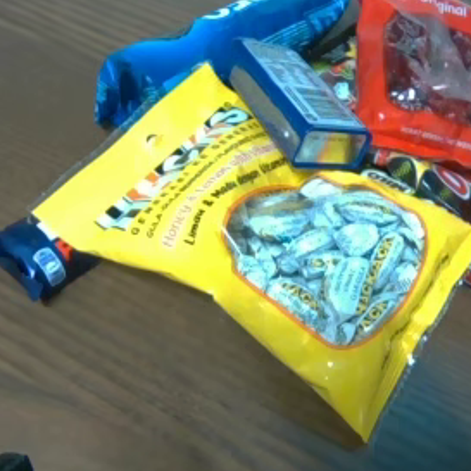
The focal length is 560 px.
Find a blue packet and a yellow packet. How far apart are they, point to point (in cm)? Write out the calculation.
Blue packet: pixel (288, 12), depth ~ 30.3 cm
Yellow packet: pixel (326, 257), depth ~ 22.3 cm
Difference across the image ~ 13.8 cm
Depth difference = 30.3 - 22.3 = 8.0 cm
Distance = sqrt(difference across the image**2 + depth difference**2) = sqrt(13.8**2 + 8.0**2) = 16.0 cm
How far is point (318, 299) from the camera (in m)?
0.214
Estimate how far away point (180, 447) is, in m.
0.203
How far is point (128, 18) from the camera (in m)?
0.351
